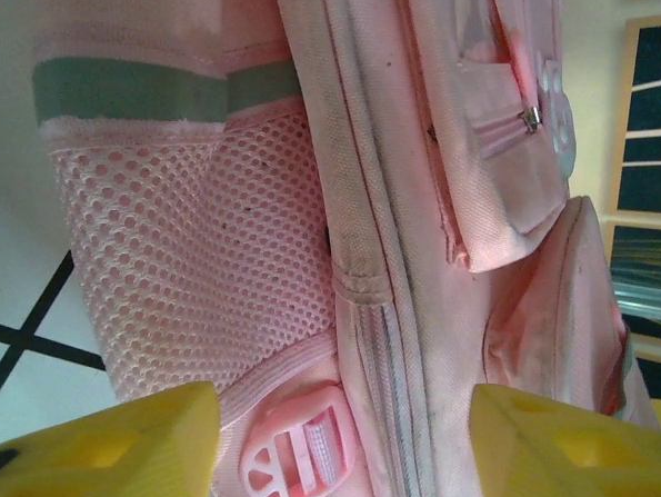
Q: What's the range from the camera to the backpack near 404,199 (centimetres)? Leave out the unit.
A: 11.3
Q: What's the distance to the pink strap buckle near 291,453 from the camera position (centimetres)? Leave out the unit.
A: 14.0
Q: Need to know the nearer one: pixel 303,156 or pixel 521,75.
A: pixel 303,156
Q: What distance is there between the backpack near 404,199 and the pink strap buckle near 291,453 (centimetres)? Leave out the unit.
A: 8.8
Q: What's the distance from my viewpoint to pixel 117,421 (centimetres)? Leave out the unit.
A: 7.3
Q: What's the distance to pixel 261,252 from the camera position (centimetres)? Leave out the unit.
A: 12.5
